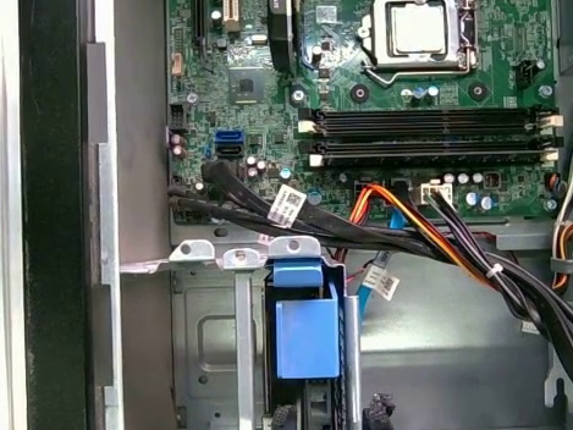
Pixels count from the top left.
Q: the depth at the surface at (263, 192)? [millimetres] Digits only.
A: 303
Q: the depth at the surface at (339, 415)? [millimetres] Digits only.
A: 166
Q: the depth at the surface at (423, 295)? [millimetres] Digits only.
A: 317
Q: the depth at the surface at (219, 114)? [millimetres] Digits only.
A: 308
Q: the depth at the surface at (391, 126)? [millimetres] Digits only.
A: 296
